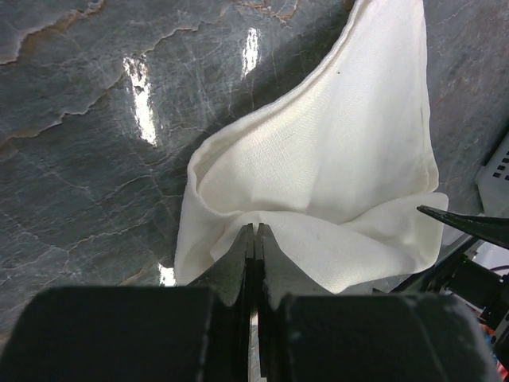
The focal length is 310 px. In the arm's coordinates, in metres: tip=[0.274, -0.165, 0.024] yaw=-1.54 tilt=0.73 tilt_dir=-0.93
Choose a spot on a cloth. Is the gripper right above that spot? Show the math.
Cloth: at (331, 165)
Where the gripper would land: (238, 217)
Error right in the picture: about 0.071 m
Error up in the picture: about 0.010 m
Picture right, in the arm's axes = (cos(yaw), sin(yaw)) = (cos(-1.54), sin(-1.54)) = (0.031, -1.000)
Picture up, in the arm's axes = (-sin(yaw), cos(yaw)) = (1.000, 0.031)
Move = error right * picture right + error up * picture up = 0.071 * (0.031, -1.000) + 0.010 * (1.000, 0.031) = (0.012, -0.071) m
Target = tip + move = (0.274, -0.165) + (0.012, -0.071) = (0.286, -0.236) m
Distance to move = sqrt(0.012^2 + (-0.071)^2) = 0.072 m
Lined up (within 0.02 m)? 0.072 >= 0.02, so no
